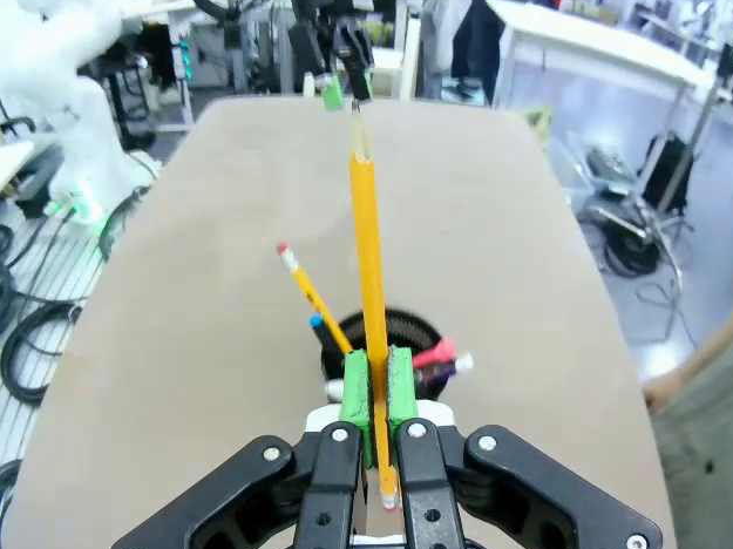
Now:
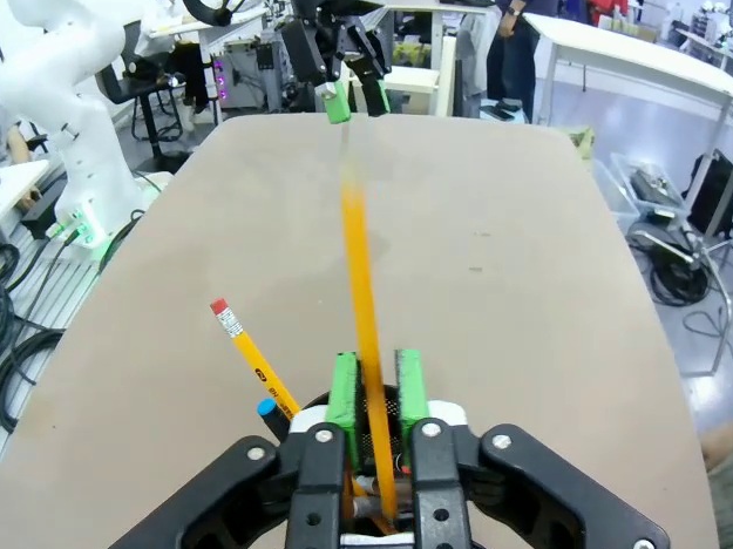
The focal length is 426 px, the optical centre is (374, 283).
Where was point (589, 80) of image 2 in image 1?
[548, 60]
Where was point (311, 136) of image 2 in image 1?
[296, 119]
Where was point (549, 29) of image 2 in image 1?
[510, 15]
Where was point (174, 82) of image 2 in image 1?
[143, 63]
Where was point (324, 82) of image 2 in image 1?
[321, 74]
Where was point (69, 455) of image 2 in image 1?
[111, 400]
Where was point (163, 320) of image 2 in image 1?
[185, 280]
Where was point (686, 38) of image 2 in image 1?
[648, 21]
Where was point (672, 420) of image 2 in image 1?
[610, 352]
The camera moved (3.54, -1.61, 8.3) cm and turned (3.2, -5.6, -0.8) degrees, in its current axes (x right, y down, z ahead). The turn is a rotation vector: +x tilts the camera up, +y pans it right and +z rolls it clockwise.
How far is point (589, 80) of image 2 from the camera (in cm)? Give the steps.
Same point in image 1: (548, 60)
Lens distortion: too large to triangulate
Depth by eye ≈ 347.0 cm
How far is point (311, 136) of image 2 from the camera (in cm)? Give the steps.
Same point in image 1: (296, 119)
Lens distortion: too large to triangulate
Depth by eye ≈ 61.8 cm
